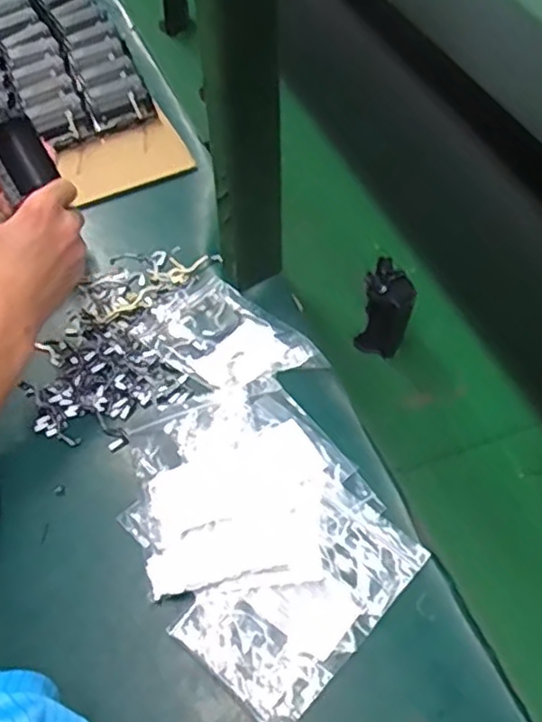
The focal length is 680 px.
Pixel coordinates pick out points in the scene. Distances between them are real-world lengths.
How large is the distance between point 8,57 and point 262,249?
451 mm

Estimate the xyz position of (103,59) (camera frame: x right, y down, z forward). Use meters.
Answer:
(-0.190, -0.340, 0.787)

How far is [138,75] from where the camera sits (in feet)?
2.528

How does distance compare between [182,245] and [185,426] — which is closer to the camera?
[185,426]

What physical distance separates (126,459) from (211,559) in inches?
4.27

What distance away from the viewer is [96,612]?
0.447m

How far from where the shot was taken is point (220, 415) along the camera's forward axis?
52.7 cm

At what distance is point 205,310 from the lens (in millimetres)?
605

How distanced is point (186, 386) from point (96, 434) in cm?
8.1

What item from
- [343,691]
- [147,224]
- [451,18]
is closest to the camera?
[343,691]

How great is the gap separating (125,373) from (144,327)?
0.155 ft

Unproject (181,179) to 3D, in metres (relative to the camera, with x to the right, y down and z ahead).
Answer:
(-0.093, -0.186, 0.716)

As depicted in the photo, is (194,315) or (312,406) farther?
(194,315)

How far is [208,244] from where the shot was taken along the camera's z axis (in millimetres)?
643

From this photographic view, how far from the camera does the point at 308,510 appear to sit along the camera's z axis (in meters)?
0.481

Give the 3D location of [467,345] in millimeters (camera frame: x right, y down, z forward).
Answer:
(169, -12, 593)

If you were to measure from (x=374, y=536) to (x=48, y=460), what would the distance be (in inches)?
10.07

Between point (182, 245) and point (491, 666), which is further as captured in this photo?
point (182, 245)

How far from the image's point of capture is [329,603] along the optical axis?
0.442 meters

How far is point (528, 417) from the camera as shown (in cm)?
54.7

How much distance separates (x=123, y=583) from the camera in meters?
0.456

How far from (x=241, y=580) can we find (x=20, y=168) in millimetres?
417

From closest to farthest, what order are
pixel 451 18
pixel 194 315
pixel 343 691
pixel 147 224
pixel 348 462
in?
pixel 343 691 < pixel 348 462 < pixel 194 315 < pixel 147 224 < pixel 451 18
